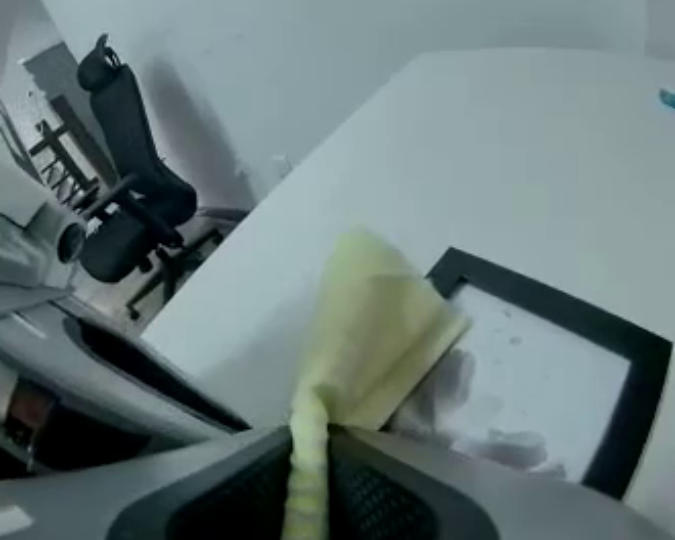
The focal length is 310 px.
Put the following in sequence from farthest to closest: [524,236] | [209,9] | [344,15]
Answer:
1. [209,9]
2. [344,15]
3. [524,236]

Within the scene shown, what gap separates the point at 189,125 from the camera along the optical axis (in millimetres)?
1305

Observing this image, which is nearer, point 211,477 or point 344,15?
point 211,477

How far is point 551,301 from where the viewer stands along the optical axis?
125 millimetres

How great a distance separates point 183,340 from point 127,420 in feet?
0.435

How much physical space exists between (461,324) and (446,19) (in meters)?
0.733

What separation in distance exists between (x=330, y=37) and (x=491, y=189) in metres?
0.810

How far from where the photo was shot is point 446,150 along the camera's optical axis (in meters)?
0.251

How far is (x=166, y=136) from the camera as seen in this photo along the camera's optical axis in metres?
1.436

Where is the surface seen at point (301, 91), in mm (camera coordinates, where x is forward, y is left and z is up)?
(918, 109, 583)

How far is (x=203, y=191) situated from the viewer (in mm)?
1664

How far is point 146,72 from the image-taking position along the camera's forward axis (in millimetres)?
1150

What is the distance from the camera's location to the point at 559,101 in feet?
0.870

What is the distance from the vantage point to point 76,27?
3.572 feet

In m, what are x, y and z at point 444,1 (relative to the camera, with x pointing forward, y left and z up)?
(0.525, -0.239, 0.572)

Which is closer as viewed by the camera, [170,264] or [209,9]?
[209,9]

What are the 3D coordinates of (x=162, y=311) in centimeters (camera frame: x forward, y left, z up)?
(21.6, 13.5, -3.2)

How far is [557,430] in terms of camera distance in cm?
9.2

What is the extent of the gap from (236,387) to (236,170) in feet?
4.645

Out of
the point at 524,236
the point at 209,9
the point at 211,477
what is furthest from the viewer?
the point at 209,9

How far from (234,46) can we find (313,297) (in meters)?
1.110

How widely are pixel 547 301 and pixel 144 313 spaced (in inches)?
67.89

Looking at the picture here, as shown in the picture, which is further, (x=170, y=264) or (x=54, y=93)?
(x=54, y=93)
